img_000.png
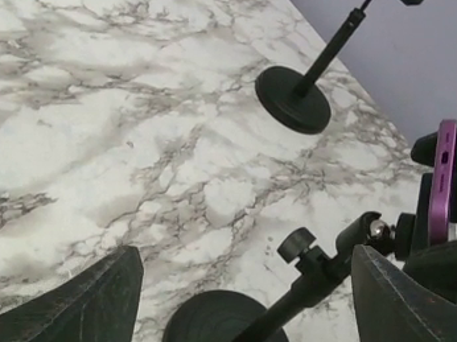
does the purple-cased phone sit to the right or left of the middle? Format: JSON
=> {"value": "right"}
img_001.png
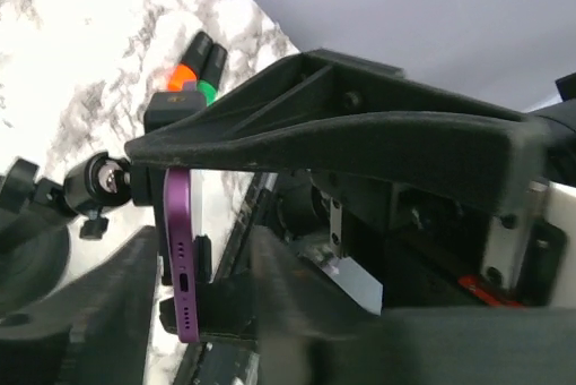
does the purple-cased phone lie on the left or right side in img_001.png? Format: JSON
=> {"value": "left"}
